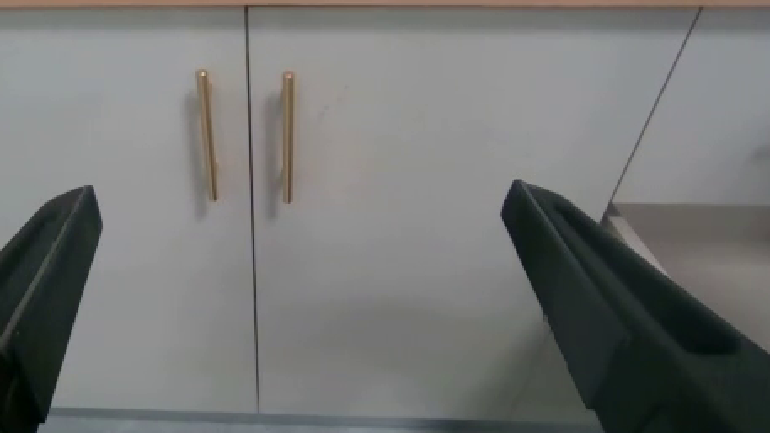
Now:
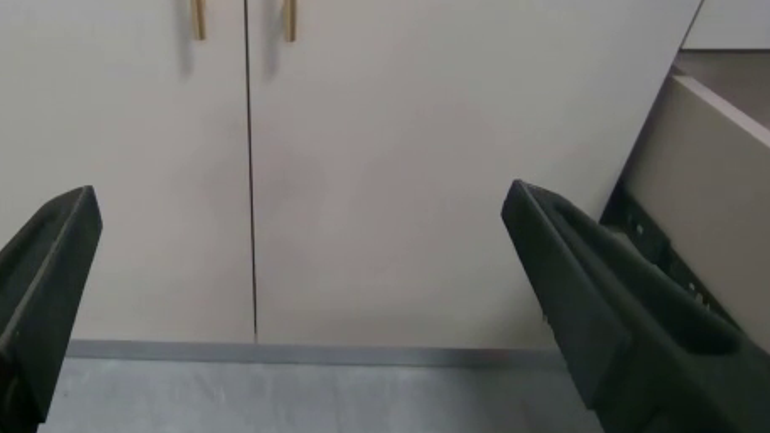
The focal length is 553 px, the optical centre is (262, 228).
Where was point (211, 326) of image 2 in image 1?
[219, 398]
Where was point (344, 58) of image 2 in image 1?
[333, 206]
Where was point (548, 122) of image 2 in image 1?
[506, 252]
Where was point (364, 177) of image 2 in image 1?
[351, 290]
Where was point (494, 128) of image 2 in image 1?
[461, 256]
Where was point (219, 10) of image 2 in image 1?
[229, 172]
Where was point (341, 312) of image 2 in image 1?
[333, 389]
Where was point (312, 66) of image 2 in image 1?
[306, 211]
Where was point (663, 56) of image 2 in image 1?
[599, 207]
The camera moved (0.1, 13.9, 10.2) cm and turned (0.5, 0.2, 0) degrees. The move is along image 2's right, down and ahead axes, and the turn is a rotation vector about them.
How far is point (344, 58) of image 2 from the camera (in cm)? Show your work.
In image 1: (333, 206)
Lens distortion: small
Without the rotation = (333, 206) rotated by (-0.5, -0.2, 0) degrees = (331, 211)
Shift in y = 211 - 58 = 153 px
Pixels from centre = 211 - 228 = -17 px
Depth = (focal length * move down - pixels from centre * move ahead) / shift = (553 * 13.9 - (-17) * 10.2) / 153 = (7686.7 - (-173.4)) / 153 = 7860.1 / 153 = 51.4 cm
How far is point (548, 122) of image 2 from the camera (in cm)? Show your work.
In image 1: (506, 252)
Lens distortion: small
Without the rotation = (506, 252) rotated by (-0.5, -0.2, 0) degrees = (504, 257)
Shift in y = 257 - 122 = 135 px
Pixels from centre = 257 - 228 = 29 px
Depth = (focal length * move down - pixels from centre * move ahead) / shift = (553 * 13.9 - 29 * 10.2) / 135 = (7686.7 - 295.8) / 135 = 7390.9 / 135 = 54.7 cm
